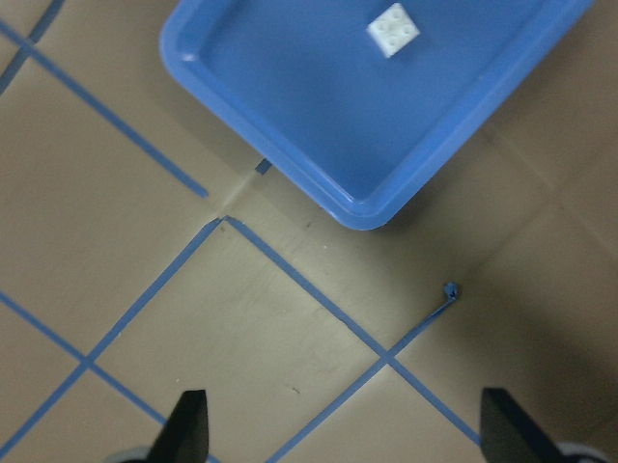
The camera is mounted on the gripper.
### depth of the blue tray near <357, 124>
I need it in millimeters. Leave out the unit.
422

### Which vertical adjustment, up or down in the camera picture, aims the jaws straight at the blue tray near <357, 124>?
up

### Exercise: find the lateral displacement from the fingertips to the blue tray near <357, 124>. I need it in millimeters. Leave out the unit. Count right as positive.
+31

